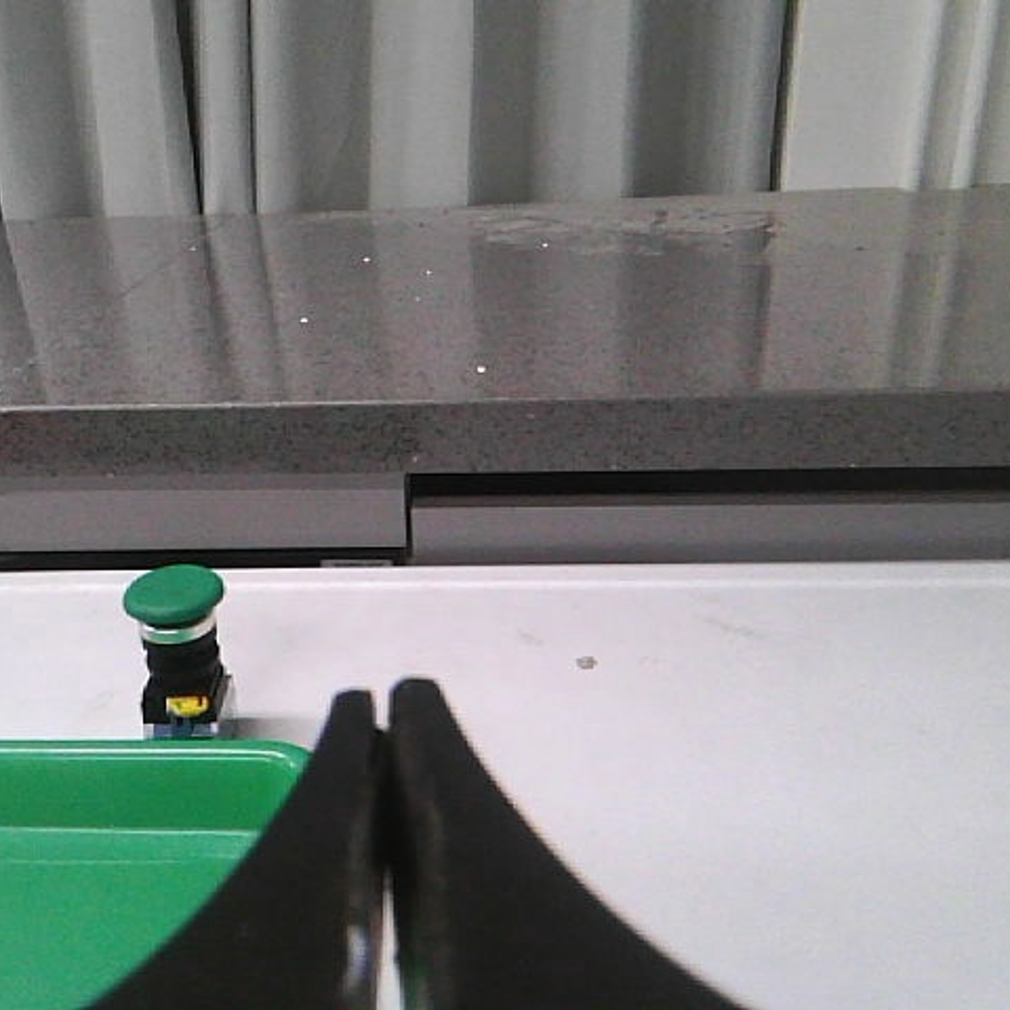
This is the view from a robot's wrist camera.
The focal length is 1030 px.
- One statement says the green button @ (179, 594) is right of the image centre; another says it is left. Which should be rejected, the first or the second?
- the first
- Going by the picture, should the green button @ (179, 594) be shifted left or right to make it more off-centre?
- left
